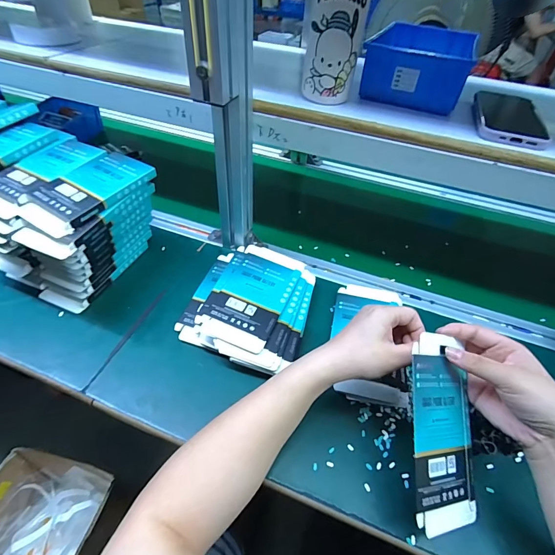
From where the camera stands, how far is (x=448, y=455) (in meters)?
0.32

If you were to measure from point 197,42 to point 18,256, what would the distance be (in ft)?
1.18

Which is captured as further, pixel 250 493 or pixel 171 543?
pixel 250 493

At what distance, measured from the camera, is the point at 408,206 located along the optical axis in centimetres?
77.0

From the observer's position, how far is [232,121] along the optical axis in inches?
16.36

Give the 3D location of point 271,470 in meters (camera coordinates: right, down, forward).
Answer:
(-0.006, 0.202, 0.348)

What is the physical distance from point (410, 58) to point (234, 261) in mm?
344

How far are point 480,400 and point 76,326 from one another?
1.637ft

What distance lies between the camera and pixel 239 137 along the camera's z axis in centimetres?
42.9

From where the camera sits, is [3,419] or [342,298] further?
[3,419]

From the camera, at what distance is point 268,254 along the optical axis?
52.2cm

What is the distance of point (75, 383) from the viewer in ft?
1.32

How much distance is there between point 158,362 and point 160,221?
288mm

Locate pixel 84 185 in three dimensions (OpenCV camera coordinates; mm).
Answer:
(-243, -115, 419)

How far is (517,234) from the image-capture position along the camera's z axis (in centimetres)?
69.2

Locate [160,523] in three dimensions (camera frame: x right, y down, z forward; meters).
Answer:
(-0.097, 0.206, 0.279)

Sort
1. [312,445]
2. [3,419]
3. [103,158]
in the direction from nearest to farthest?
[312,445], [103,158], [3,419]

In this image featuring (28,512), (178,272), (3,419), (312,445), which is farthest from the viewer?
(3,419)

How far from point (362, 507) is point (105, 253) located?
1.464 ft

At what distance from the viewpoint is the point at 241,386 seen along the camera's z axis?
40.2cm

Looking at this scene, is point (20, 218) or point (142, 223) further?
point (142, 223)

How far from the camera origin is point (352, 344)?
33.6 centimetres

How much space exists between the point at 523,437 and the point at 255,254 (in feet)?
1.24
